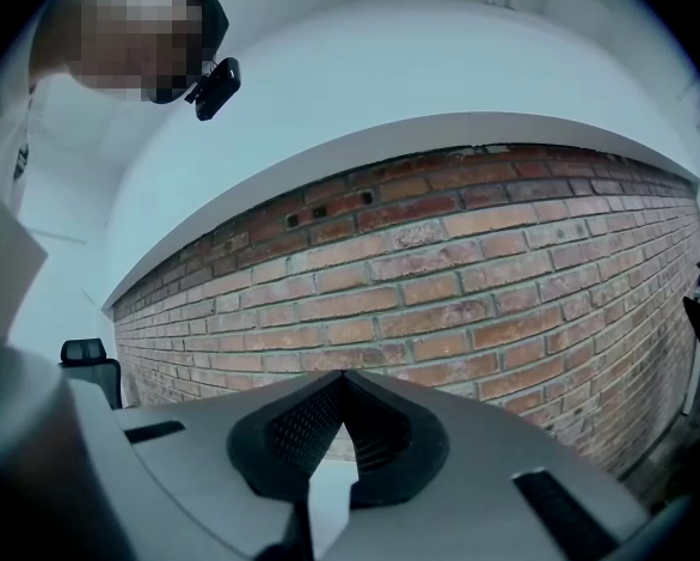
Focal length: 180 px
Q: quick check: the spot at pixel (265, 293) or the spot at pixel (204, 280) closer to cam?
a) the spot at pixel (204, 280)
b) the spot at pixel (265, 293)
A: b
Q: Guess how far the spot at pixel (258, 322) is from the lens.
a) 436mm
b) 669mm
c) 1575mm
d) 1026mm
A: a
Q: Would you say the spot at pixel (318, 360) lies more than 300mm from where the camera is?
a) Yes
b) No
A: a
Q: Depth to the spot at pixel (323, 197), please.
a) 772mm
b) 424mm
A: b
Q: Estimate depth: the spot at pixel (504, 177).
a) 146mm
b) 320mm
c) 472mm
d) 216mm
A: b
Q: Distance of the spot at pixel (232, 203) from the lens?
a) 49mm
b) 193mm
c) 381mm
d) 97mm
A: c
